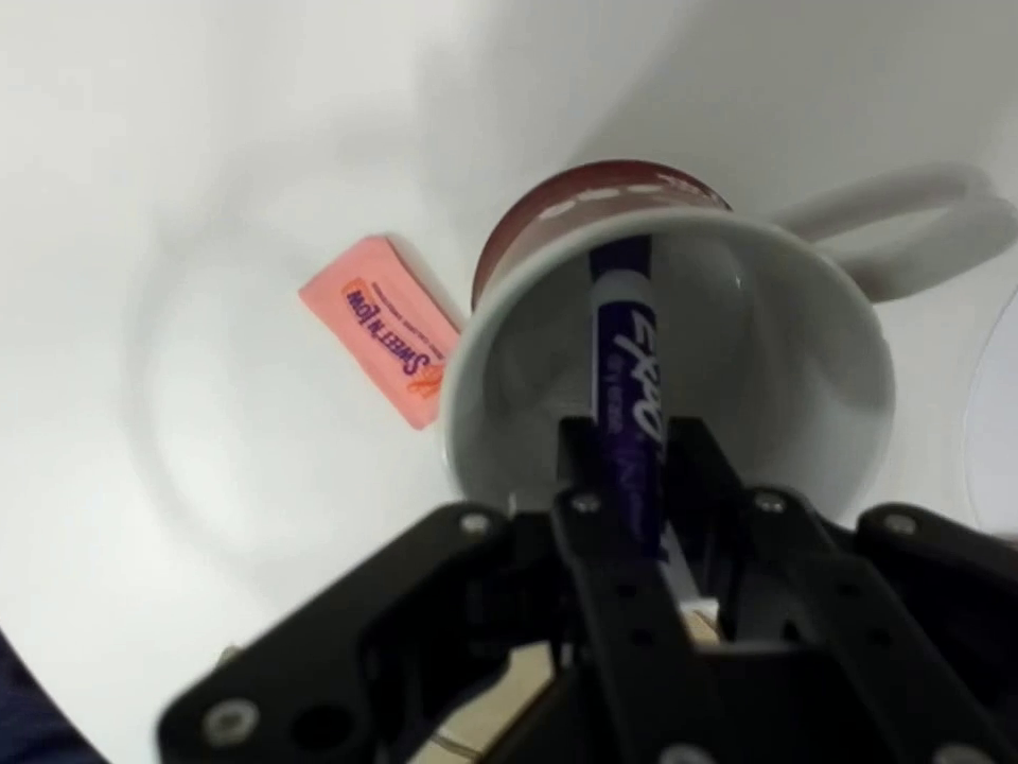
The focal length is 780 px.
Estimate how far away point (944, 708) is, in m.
0.075
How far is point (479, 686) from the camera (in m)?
0.119
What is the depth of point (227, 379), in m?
0.268
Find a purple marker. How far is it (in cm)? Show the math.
Position in the image: (626, 375)
Edges: (592, 401), (659, 396)
Size in pixels = sqrt((659 - 592)**2 + (401 - 396)**2) = 67 px
Actual size ~ 1.5 cm
Distance from the camera = focal length * actual size / size in pixels = 780 * 1.5 / 67 = 17.5 cm
